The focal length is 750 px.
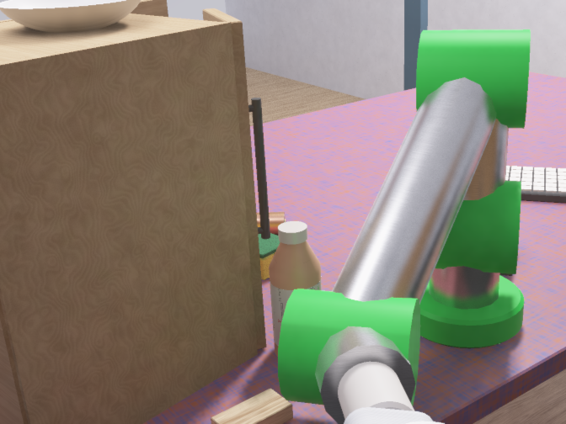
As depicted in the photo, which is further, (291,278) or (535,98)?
(535,98)

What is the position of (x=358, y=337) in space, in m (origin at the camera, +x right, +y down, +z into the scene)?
(0.061, 0.102, 0.611)

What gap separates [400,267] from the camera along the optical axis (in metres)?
0.67

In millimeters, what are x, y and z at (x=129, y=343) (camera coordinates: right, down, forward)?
(-140, 120, 690)

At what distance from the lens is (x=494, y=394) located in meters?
0.74

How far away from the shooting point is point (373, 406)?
539 mm

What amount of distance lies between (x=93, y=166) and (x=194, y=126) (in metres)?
0.11

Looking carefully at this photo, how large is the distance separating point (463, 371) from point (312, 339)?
0.714 feet

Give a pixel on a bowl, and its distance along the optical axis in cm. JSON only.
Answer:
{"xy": [66, 15], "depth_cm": 65.1}

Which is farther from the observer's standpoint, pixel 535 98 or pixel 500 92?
pixel 535 98

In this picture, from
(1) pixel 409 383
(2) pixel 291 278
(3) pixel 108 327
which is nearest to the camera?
(1) pixel 409 383

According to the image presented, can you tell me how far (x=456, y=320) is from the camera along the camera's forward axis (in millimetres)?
800

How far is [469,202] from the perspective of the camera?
0.78 meters

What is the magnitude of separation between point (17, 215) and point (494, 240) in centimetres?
46.0

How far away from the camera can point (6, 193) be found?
57.1cm

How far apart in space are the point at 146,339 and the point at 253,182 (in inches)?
7.26

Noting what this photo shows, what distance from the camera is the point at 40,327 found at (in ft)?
2.03

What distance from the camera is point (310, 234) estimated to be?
1.12 metres
